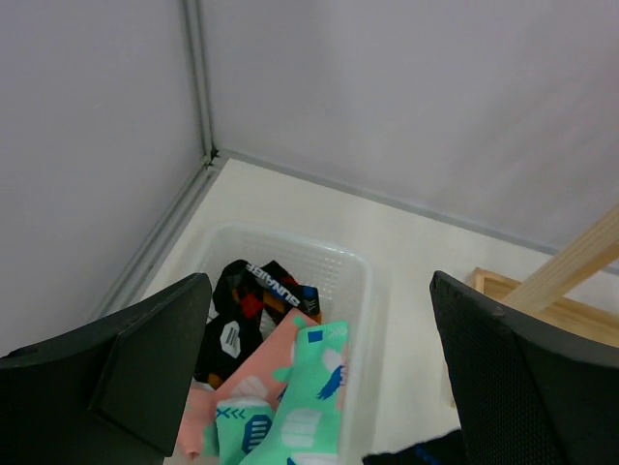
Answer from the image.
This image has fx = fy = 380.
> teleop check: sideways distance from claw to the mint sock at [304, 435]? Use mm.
13 millimetres to the left, roughly.
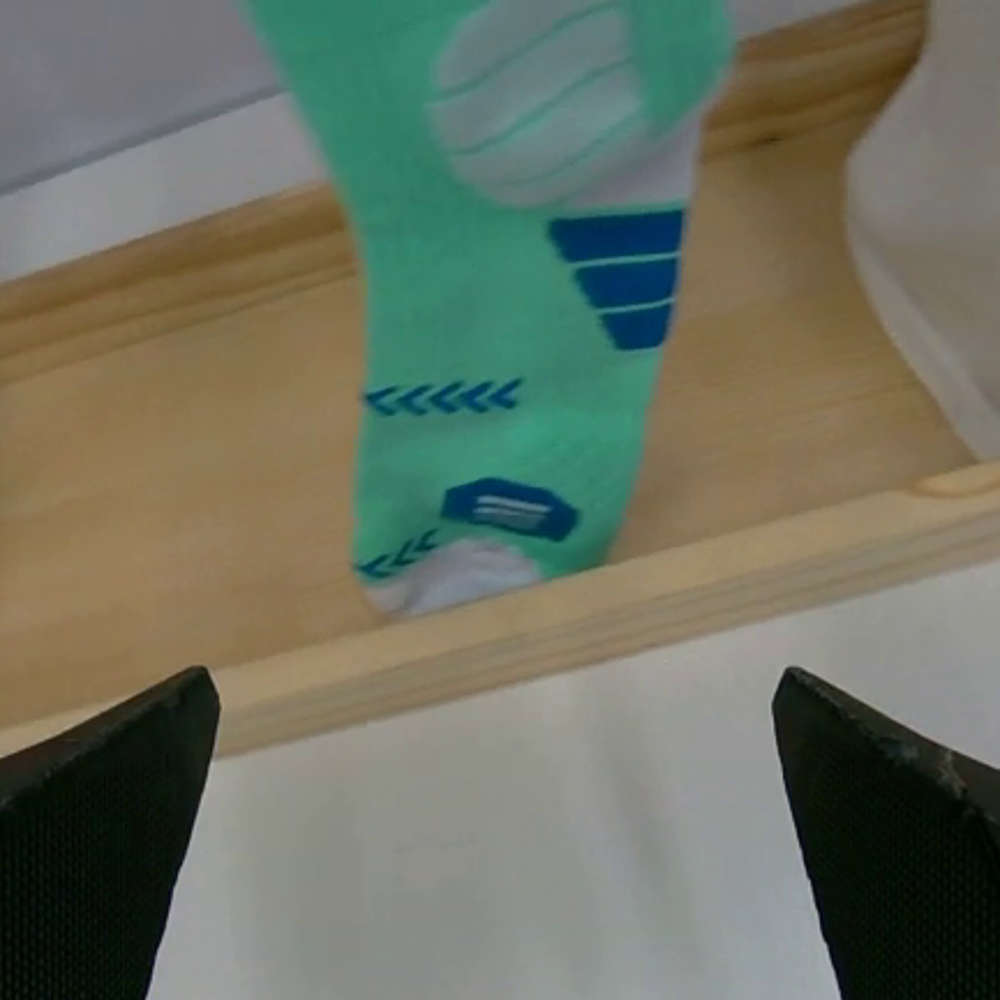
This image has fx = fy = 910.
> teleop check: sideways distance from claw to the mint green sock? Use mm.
3 millimetres to the right, roughly.
